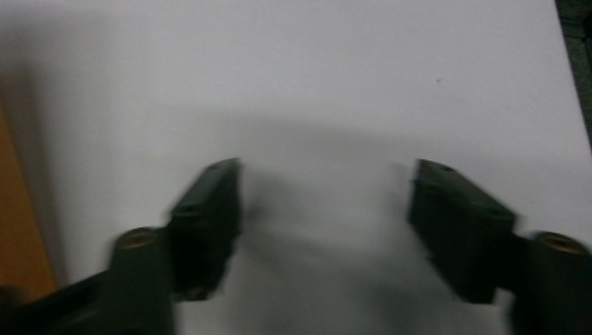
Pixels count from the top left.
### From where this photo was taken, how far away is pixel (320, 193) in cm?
13 centimetres

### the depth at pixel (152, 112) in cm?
15 centimetres

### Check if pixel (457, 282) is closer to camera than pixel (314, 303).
yes

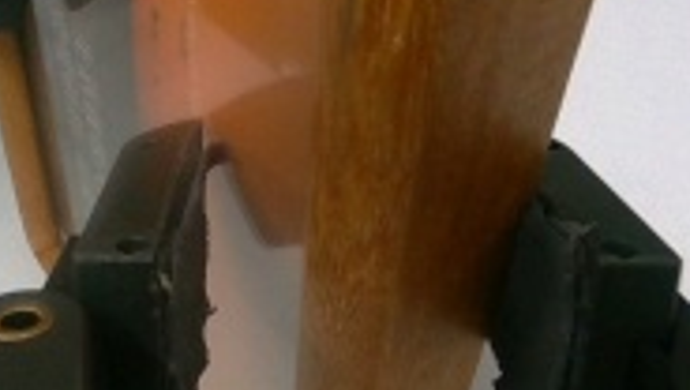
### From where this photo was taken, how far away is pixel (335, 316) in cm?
8 centimetres

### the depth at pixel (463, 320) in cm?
9 centimetres

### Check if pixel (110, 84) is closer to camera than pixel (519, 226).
no

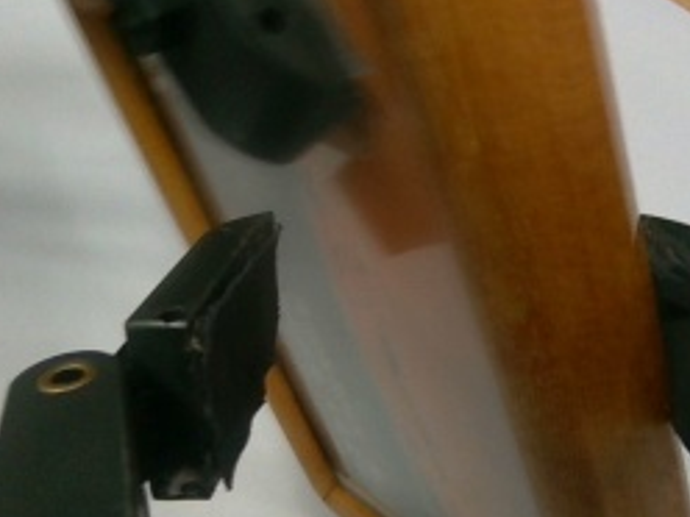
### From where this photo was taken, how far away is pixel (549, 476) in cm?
8 centimetres

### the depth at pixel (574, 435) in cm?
8 centimetres

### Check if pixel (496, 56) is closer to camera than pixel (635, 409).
yes

